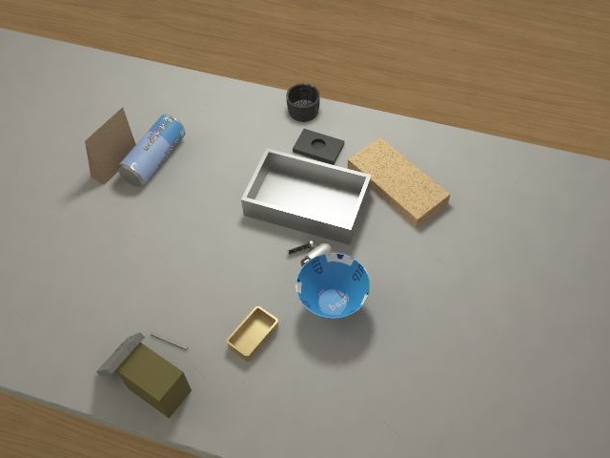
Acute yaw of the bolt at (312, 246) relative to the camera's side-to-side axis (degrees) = 21 degrees
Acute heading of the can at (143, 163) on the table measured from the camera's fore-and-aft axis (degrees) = 31 degrees
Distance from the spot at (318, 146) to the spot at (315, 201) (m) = 0.12m
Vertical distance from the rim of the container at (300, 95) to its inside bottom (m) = 0.04m
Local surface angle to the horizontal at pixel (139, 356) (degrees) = 0 degrees
